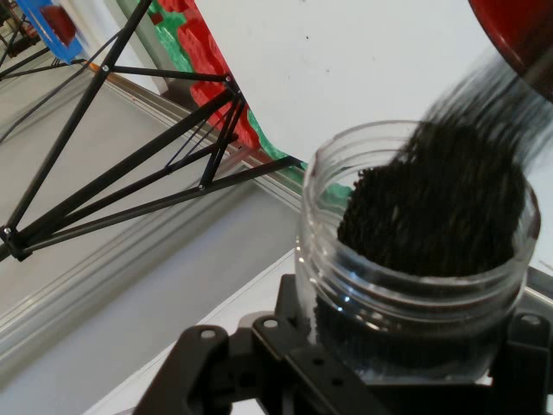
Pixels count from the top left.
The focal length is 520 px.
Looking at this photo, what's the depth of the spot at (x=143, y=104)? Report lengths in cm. 177.7 cm
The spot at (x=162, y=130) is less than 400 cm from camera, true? yes
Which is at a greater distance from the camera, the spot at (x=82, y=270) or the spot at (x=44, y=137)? the spot at (x=44, y=137)
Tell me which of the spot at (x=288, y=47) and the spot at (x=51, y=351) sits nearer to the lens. the spot at (x=288, y=47)
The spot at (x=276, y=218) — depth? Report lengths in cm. 100.1 cm
